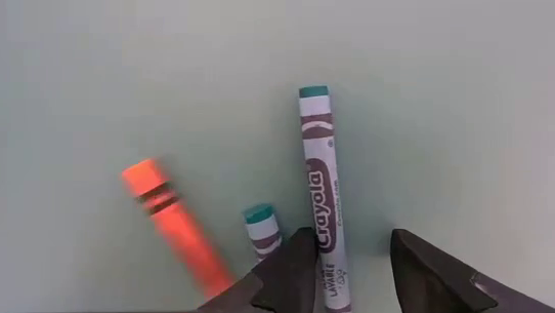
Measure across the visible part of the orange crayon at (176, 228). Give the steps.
True span ≈ 1.1 cm
Endpoints: (163, 237), (193, 217)
Apparent span = sqrt((193 - 163)^2 + (237 - 217)^2) = 36 px
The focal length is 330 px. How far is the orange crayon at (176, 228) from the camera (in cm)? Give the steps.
Depth = focal length * true span / apparent span = 330 * 1.1 / 36 = 10.1 cm
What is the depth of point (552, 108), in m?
0.101
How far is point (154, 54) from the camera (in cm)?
9.0
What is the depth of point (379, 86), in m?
0.096
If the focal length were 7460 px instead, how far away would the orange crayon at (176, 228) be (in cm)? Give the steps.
Depth = focal length * true span / apparent span = 7460 * 1.1 / 36 = 227.9 cm
